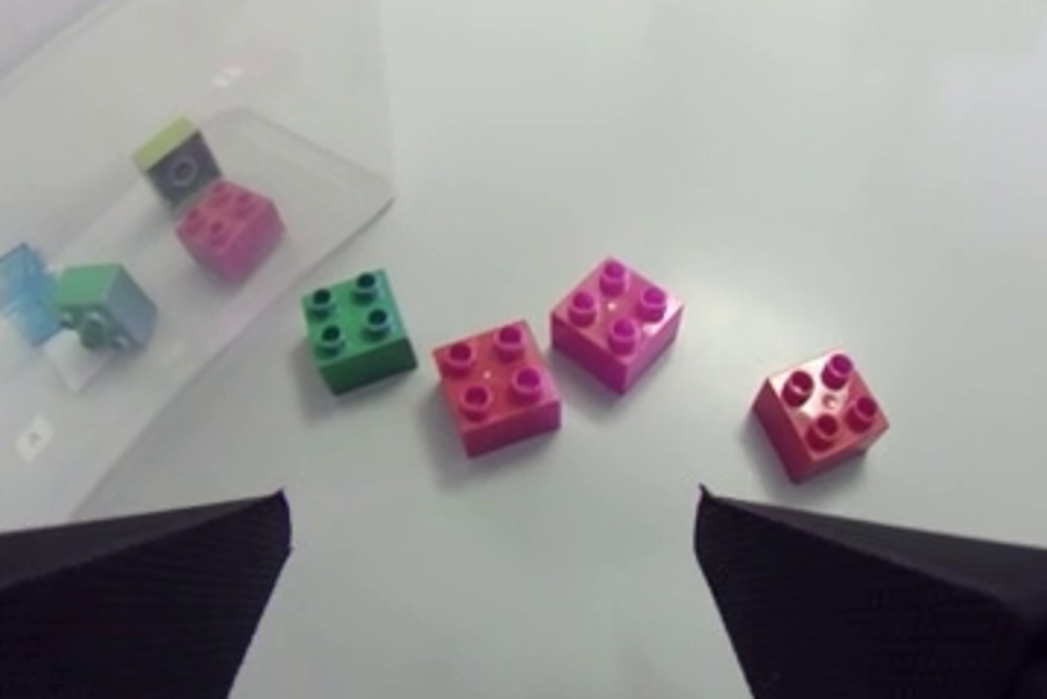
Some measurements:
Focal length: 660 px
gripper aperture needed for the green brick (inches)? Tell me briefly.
Probably around 1.2 in.
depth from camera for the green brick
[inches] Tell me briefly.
Maybe 8.4 in.
